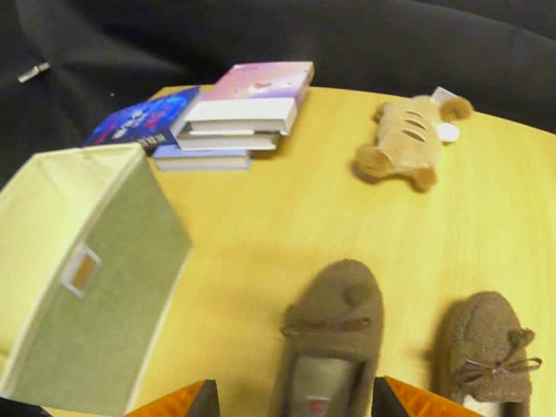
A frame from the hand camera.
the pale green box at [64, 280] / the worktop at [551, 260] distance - 20.9 in.
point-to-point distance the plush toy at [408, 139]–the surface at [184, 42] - 26.7 in.
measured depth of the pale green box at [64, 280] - 8.3 in.
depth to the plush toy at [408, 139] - 17.3 in.
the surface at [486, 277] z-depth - 12.8 in.
